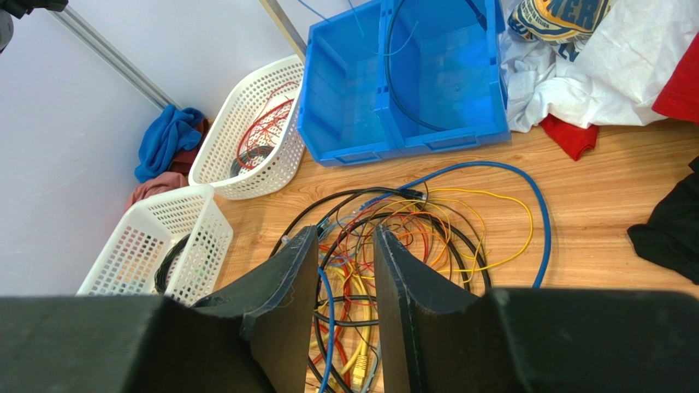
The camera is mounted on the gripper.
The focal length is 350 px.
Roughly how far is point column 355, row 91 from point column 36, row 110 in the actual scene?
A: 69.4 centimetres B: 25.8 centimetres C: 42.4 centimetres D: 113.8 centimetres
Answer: A
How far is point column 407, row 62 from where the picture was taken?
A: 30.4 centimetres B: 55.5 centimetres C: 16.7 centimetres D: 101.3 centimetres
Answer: B
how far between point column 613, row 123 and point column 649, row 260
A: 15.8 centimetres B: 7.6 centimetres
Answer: A
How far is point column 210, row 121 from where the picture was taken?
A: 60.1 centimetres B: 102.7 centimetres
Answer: B
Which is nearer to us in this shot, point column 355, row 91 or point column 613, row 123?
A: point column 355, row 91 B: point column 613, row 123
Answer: B
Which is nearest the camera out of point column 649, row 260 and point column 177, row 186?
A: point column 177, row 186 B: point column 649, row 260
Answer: B
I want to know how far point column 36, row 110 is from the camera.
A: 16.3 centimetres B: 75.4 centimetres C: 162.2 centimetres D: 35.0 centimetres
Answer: B
